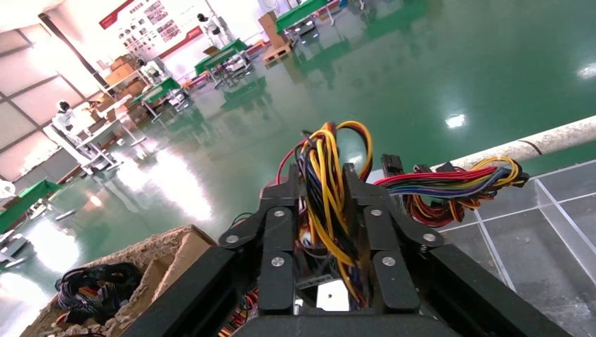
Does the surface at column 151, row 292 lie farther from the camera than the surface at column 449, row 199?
Yes
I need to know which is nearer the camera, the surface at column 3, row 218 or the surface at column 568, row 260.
The surface at column 568, row 260
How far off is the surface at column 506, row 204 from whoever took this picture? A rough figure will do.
39 cm
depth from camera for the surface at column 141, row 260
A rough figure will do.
44 cm
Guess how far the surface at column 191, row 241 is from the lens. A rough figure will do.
38 cm
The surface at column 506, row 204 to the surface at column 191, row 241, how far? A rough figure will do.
40 cm
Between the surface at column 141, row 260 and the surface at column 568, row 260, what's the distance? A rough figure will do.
53 cm
